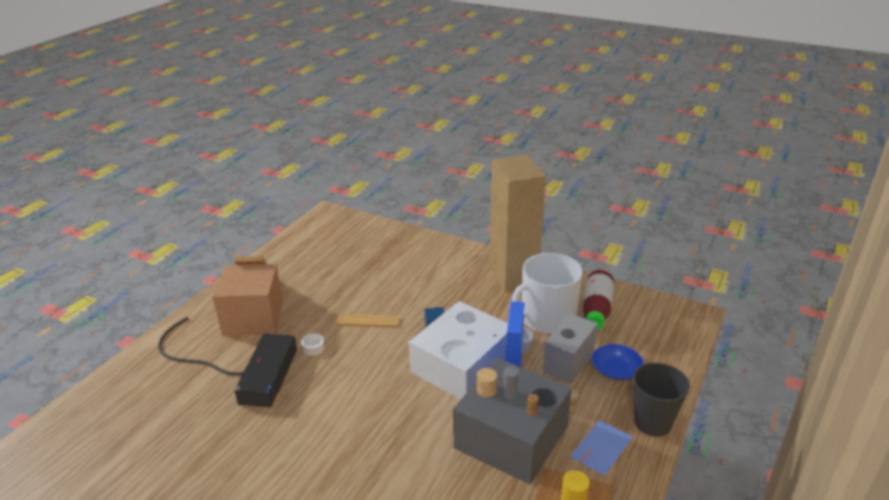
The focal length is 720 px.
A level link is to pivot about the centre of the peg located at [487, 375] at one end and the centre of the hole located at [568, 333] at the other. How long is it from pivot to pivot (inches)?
7.7
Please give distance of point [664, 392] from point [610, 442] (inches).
4.5
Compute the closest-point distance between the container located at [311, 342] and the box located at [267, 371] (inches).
0.3
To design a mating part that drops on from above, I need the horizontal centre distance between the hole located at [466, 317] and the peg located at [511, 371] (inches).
8.0
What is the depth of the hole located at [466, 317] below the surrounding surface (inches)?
0.9
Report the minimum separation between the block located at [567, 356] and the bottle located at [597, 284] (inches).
1.6
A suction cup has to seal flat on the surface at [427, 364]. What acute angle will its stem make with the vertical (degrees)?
90
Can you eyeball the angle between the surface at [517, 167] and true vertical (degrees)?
90
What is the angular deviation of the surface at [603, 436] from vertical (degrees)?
90
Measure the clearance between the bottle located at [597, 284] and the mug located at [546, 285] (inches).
0.3
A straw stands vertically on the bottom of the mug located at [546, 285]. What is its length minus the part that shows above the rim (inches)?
3.9
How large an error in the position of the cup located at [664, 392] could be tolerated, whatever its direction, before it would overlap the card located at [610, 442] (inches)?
0.7
